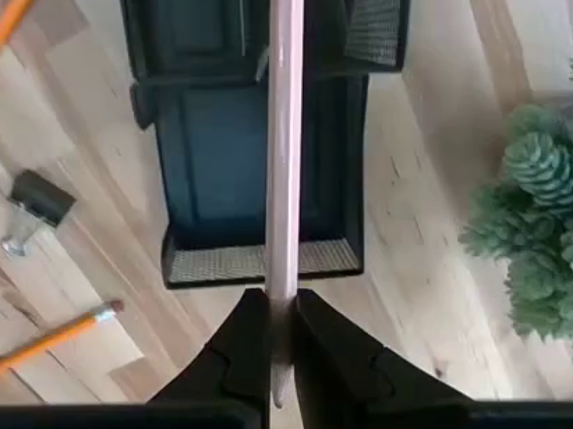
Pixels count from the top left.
The range offset of point x=170, y=81 beyond the pale wooden pencil at x=285, y=144 is 133 mm.
The range offset of point x=117, y=280 beyond point x=533, y=251 is 95 mm.
The range offset of point x=437, y=273 beyond point x=530, y=238 is 115 mm.
